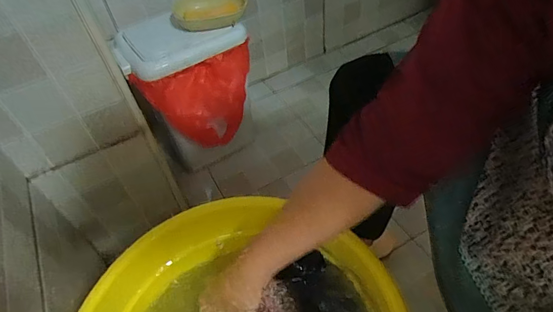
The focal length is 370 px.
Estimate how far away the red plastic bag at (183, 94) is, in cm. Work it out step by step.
Edges: (128, 79), (246, 79)
Physical span: about 27.2 cm
Span in pixels = 246 - 128 = 118 px
Distance = focal length * physical span / span in pixels = 370 * 27.2 / 118 = 85.3 cm
